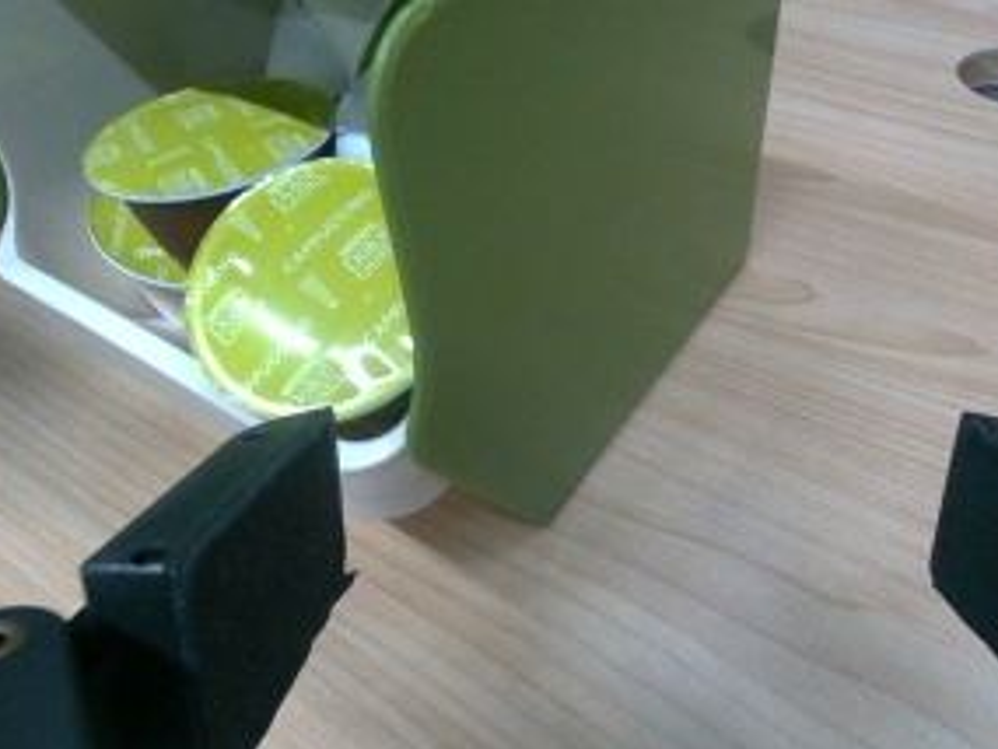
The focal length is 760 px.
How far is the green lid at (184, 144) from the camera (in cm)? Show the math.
Real size: about 5.1 cm
Edge pixels: (86, 164), (333, 115)
Size in the image = sqrt((333 - 86)^2 + (164 - 115)^2) = 252 px
Distance = focal length * real size / size in the image = 760 * 5.1 / 252 = 15.4 cm
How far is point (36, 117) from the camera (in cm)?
17.8
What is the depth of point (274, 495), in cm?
7.4
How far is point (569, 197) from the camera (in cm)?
13.7
